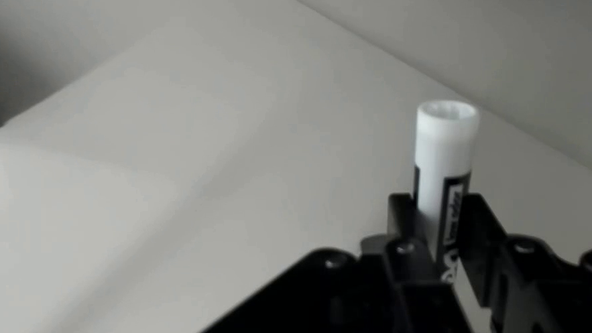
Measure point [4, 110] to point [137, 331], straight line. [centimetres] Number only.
14.8
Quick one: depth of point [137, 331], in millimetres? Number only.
198
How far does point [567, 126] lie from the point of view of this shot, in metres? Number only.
0.359
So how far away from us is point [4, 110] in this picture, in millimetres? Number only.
272
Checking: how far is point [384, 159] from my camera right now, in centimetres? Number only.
29.8
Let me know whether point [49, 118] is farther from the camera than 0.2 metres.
Yes
